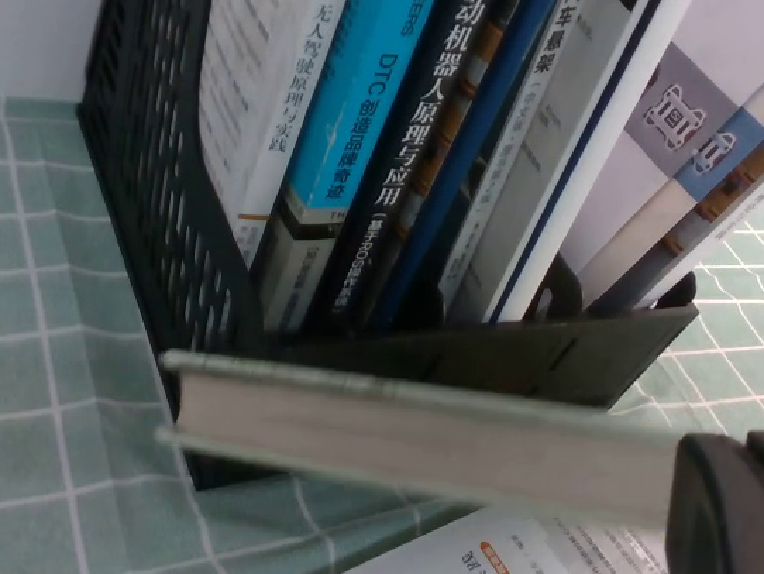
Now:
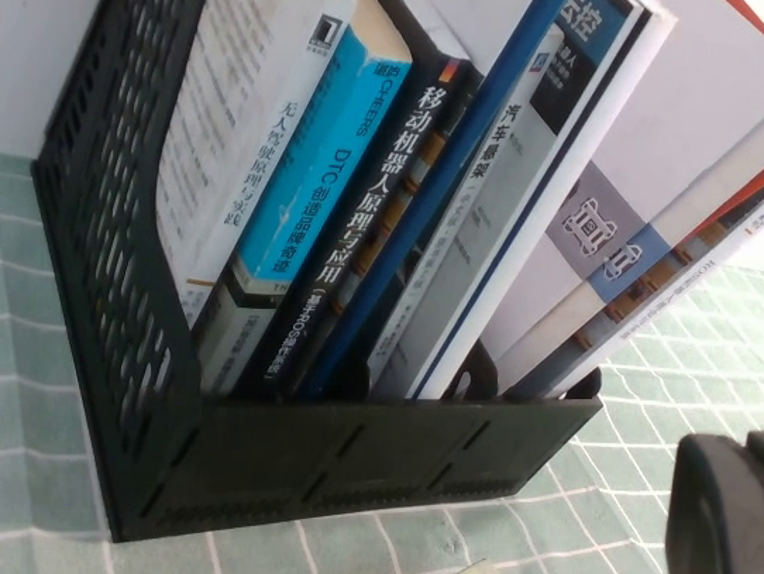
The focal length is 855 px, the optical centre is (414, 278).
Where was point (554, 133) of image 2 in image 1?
[628, 10]
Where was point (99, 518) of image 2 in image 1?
[178, 464]
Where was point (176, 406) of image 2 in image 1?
[241, 349]
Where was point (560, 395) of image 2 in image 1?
[650, 305]
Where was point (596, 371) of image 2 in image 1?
[690, 276]
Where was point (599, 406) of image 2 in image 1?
[694, 314]
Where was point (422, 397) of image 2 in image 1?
[501, 319]
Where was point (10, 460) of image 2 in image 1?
[83, 412]
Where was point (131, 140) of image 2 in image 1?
[168, 70]
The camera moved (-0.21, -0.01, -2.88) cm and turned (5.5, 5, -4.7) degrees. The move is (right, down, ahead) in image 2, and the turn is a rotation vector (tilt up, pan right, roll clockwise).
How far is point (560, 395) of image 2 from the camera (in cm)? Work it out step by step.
Same point in image 1: (650, 305)
Lens distortion: small
Without the rotation = (650, 305) rotated by (-5.5, -5, 4.7) degrees = (567, 402)
Parallax in x = 567 - 560 = 7 px, too small to triangulate
Estimated depth ≈ 48.3 cm
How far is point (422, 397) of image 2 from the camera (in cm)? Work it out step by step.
Same point in image 1: (501, 319)
Lens distortion: small
Without the rotation = (501, 319) rotated by (-5.5, -5, 4.7) degrees = (420, 405)
Parallax in y = 405 - 397 = 8 px, too small to triangulate
Estimated depth ≈ 39.9 cm
